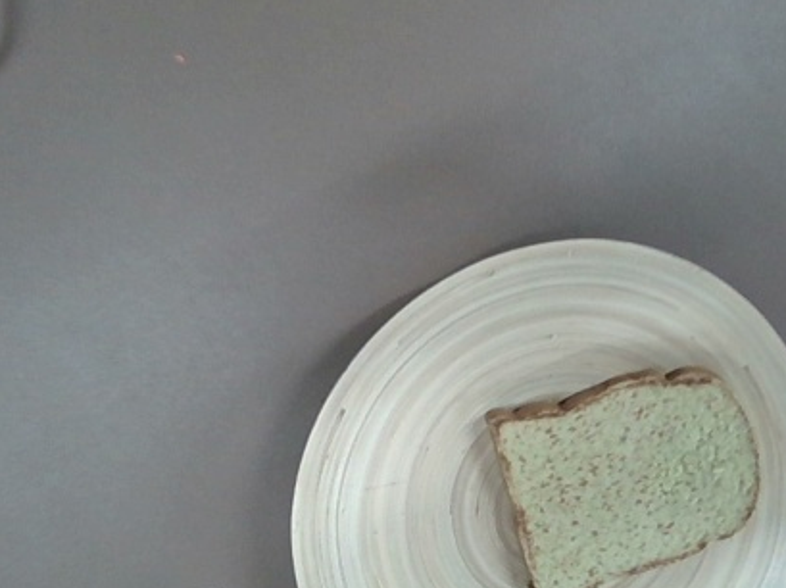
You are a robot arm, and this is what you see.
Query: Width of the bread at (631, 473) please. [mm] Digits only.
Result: 143
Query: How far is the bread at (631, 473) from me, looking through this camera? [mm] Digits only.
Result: 417
